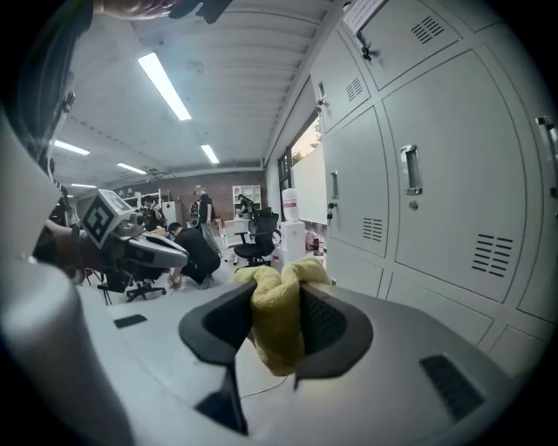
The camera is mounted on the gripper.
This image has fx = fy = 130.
Would you say the point at column 265, row 212 or the point at column 385, row 139 is farther from the camera?
The point at column 265, row 212 is further away.
Measure how far the point at column 265, row 212 and the point at column 285, row 131 are from each other.
Straight line: 182 centimeters.
What is the true 3D distance from the point at column 385, row 139 to the point at column 275, row 166?
Roughly 428 centimeters.
What's the additional depth of the point at column 285, row 131 compared with the point at column 266, row 287?
The gap is 243 centimeters.
Along the viewing direction, how far away is the point at column 196, row 130?
I'd say 234 centimeters.
I'm wondering how far the point at column 196, row 130 is from the point at column 266, row 287.
Just about 352 centimeters.
depth check: the point at column 315, row 195 vs the point at column 275, row 166, which is farther
The point at column 275, row 166, by depth.
